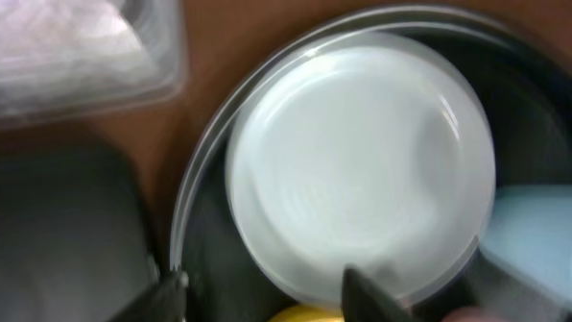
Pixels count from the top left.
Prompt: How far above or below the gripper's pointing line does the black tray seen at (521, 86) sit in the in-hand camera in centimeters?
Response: Up by 2.7cm.

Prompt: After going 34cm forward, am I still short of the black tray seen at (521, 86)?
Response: Nope.

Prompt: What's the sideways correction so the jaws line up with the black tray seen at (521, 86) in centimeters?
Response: Right by 20.5cm.

